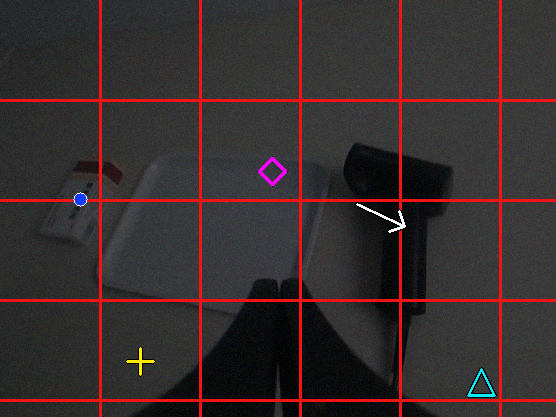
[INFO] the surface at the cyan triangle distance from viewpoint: 335 mm
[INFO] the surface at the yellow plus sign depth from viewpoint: 439 mm
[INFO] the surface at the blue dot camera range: 551 mm
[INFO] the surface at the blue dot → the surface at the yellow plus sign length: 227 mm
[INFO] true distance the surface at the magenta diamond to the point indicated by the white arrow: 193 mm
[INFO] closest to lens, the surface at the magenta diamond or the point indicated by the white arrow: the point indicated by the white arrow
